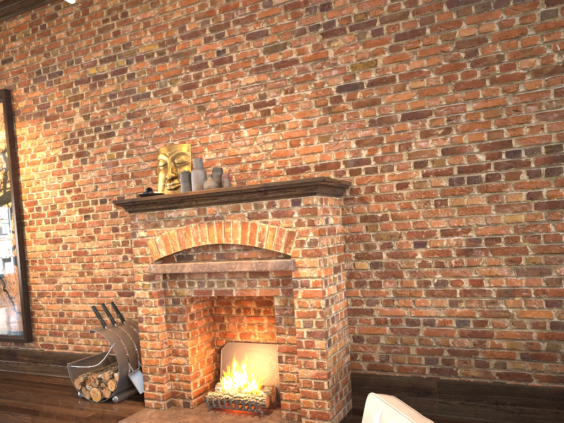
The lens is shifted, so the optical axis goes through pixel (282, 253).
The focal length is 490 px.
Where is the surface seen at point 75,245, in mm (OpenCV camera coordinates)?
(-2308, -88, 5466)

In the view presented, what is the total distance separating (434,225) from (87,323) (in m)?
3.89

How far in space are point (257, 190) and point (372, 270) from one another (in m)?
1.15

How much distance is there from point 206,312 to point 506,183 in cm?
278

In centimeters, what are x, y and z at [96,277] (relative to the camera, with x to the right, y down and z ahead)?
(-203, 27, 536)

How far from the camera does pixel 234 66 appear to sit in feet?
14.5

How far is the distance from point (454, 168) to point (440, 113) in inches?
16.9

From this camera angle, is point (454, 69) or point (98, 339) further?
point (98, 339)

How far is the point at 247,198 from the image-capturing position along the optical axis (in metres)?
3.81

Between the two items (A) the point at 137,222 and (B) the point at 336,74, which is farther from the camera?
(A) the point at 137,222

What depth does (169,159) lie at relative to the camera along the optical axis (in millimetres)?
4699

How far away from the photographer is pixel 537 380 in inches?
139

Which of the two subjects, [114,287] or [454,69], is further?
[114,287]

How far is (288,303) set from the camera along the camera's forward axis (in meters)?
3.86

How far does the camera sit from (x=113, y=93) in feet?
16.6

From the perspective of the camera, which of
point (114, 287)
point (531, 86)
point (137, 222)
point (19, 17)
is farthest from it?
point (19, 17)

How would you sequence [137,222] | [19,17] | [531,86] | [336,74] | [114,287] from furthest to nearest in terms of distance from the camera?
[19,17] → [114,287] → [137,222] → [336,74] → [531,86]

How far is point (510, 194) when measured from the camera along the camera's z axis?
352 cm

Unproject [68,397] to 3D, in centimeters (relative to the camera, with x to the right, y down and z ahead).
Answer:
(-215, 145, 491)

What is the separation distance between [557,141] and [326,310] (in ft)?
6.55

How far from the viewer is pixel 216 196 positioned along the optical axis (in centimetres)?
390

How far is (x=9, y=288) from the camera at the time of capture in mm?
5949

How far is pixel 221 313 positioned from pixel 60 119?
2.91 m
